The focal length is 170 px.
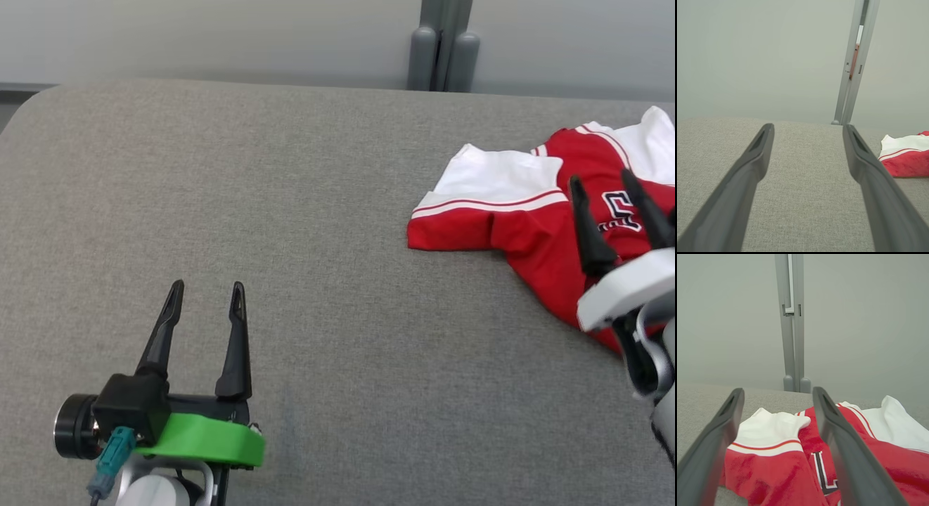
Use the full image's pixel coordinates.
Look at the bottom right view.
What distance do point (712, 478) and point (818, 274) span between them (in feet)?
1.79

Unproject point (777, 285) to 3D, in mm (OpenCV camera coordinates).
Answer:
(-79, -291, 522)

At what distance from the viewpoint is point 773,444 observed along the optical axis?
0.21 metres

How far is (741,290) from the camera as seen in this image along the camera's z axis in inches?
21.32

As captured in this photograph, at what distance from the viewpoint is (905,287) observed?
0.48m

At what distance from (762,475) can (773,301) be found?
1.718 ft

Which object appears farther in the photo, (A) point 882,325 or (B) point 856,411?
(A) point 882,325

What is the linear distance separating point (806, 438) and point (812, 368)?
43.7 cm

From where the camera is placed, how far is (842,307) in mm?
524

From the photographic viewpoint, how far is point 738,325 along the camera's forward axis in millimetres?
608

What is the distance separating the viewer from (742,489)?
0.16 metres

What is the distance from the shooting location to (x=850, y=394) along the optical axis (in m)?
0.67

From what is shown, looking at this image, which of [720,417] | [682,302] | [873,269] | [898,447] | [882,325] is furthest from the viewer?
[682,302]

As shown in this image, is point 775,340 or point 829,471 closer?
point 829,471

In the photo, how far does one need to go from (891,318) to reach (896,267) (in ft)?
0.40

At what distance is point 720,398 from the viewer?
35.3cm

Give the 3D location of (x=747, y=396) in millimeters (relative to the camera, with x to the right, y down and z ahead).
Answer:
(-122, 37, 366)
